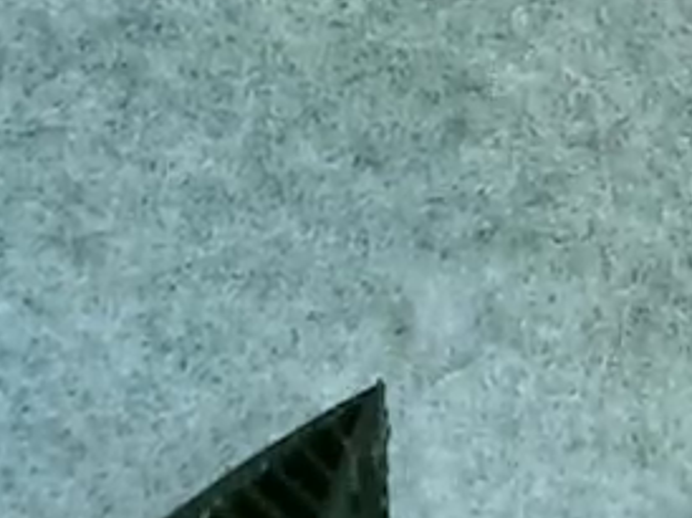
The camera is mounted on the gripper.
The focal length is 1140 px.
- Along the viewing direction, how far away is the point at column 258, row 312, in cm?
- I'd estimate 15.0 cm.
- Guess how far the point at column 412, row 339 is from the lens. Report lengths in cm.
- That's 15.5 cm.
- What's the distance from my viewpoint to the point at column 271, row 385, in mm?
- I'd estimate 149 mm.
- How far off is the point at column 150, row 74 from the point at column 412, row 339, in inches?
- Estimated: 1.9 in.
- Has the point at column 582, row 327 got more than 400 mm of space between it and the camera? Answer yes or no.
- No
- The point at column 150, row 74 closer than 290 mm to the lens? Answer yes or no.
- Yes
